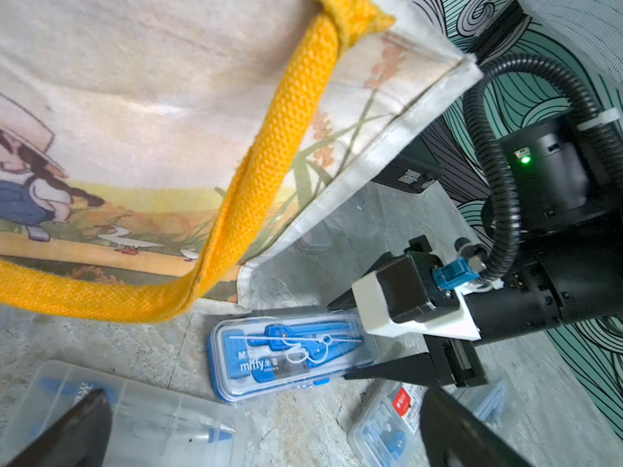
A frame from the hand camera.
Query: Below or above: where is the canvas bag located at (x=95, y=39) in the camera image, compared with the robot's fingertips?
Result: above
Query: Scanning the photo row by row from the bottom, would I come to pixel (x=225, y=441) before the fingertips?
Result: yes
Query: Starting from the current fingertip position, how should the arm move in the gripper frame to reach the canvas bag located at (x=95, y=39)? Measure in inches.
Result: 1.7 inches to the left, 3.5 inches up, 1.2 inches forward
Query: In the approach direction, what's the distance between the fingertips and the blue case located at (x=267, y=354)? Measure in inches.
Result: 4.4 inches
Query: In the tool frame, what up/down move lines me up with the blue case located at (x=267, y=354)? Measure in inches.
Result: 4.4 inches down
